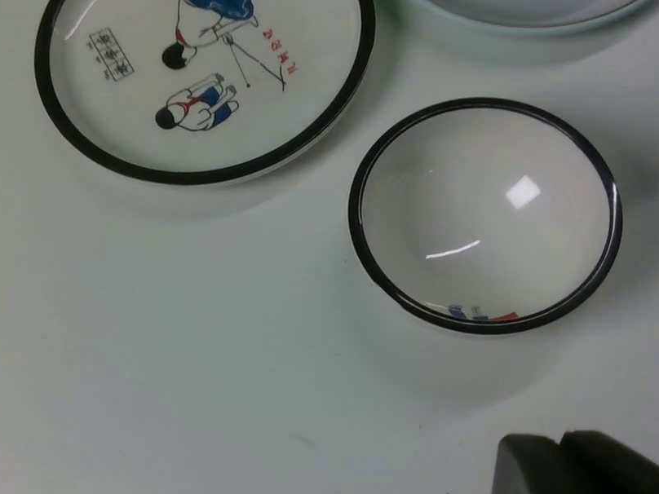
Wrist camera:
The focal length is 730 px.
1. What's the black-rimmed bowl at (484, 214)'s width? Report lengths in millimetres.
116 millimetres.
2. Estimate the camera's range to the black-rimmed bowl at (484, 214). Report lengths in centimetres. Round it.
36 centimetres.
